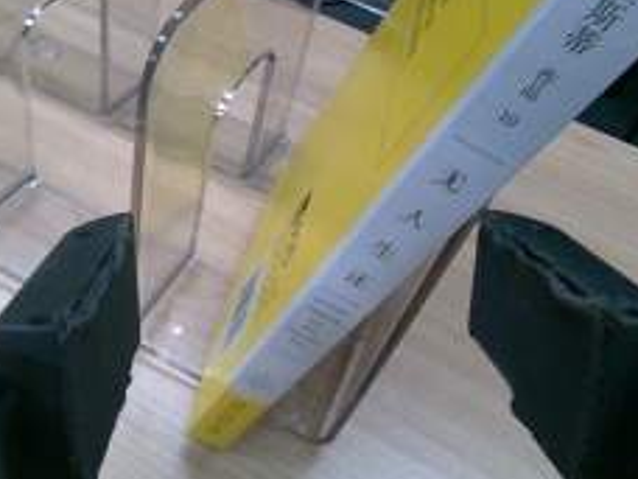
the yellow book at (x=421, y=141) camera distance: 10.6 cm
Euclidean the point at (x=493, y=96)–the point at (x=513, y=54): 0.7 cm
